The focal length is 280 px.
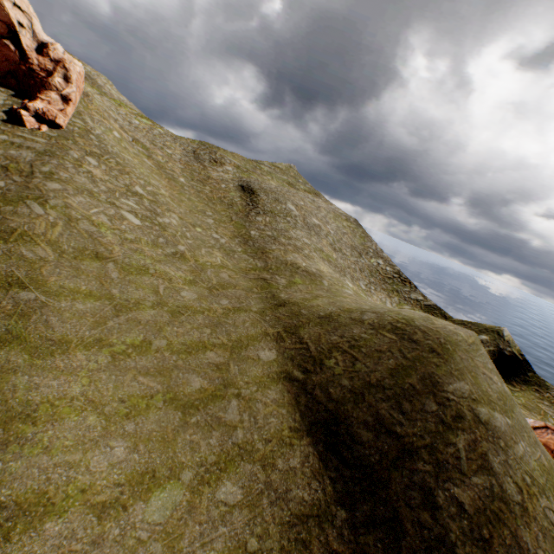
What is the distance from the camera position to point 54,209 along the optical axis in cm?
1725

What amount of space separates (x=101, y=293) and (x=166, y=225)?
10.1 m

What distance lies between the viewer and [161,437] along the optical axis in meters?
11.7

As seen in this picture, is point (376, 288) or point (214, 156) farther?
point (214, 156)

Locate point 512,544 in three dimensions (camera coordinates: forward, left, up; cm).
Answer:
(1099, -933, -1060)

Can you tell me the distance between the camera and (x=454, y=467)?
1203cm

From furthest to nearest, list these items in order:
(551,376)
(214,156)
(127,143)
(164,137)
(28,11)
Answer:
(551,376) > (214,156) > (164,137) > (127,143) > (28,11)

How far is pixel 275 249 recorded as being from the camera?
29609mm

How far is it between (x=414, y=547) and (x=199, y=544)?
25.9ft

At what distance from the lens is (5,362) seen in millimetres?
11047

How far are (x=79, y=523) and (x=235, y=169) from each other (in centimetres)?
4670

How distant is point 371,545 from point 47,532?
10993 millimetres

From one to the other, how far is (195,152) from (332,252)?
28.3 m

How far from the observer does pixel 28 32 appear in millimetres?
23656

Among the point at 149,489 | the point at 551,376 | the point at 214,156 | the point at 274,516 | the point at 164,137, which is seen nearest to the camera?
the point at 149,489

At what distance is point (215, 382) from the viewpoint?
47.8 ft

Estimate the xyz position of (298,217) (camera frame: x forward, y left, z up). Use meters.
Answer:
(39.47, -3.02, 8.45)

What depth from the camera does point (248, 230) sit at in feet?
104

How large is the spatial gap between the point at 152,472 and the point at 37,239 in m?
13.6

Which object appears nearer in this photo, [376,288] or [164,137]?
[376,288]

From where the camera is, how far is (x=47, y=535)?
328 inches

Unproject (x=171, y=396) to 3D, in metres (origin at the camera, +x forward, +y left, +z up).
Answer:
(13.14, 4.99, -5.69)

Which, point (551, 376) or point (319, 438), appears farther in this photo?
point (551, 376)
